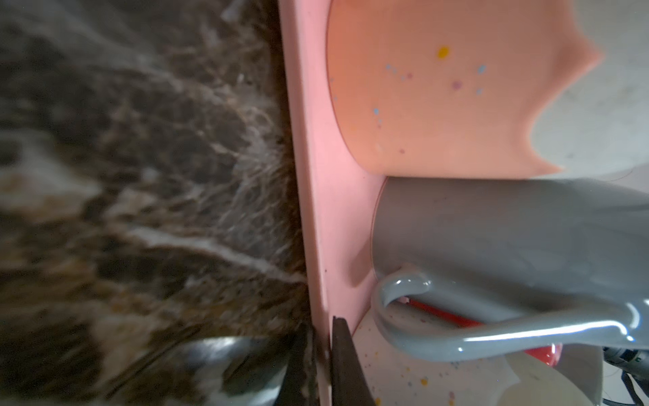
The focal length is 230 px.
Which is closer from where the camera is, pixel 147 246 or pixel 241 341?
pixel 147 246

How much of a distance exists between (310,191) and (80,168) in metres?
0.06

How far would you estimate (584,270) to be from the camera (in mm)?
80

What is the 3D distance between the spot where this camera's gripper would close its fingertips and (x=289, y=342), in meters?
0.01

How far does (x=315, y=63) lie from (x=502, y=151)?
6.6cm

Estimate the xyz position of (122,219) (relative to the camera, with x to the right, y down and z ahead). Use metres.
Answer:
(-0.044, 0.003, 0.050)

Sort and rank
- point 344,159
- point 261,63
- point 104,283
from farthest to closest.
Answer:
point 344,159, point 261,63, point 104,283

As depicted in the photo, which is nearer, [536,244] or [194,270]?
[194,270]

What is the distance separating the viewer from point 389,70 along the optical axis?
0.07m

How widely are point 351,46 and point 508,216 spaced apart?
88 millimetres

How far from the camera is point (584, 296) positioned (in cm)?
8.1

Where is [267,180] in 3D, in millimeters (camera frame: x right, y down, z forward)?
(-18, -7, 77)

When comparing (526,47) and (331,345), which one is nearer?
(526,47)

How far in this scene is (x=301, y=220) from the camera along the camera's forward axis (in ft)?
0.30

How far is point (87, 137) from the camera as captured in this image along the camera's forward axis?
0.149 ft

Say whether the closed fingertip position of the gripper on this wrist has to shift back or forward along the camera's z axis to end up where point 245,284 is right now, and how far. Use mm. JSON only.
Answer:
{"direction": "back", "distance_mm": 19}

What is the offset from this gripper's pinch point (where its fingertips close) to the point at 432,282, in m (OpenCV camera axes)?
(0.057, -0.013, 0.021)

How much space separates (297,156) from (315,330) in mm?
64

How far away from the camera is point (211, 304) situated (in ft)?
0.22

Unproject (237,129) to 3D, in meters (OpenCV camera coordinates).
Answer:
(-0.025, -0.021, 0.067)

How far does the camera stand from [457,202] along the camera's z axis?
10.7cm

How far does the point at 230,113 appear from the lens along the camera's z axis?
0.07 metres

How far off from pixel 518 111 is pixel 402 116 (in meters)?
0.03

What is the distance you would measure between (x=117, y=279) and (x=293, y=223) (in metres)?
0.05

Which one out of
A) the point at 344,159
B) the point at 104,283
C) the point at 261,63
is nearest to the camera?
the point at 104,283

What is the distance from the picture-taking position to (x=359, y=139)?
92 millimetres

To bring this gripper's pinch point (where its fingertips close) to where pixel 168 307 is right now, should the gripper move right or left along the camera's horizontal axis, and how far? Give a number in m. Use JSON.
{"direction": "left", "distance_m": 0.039}
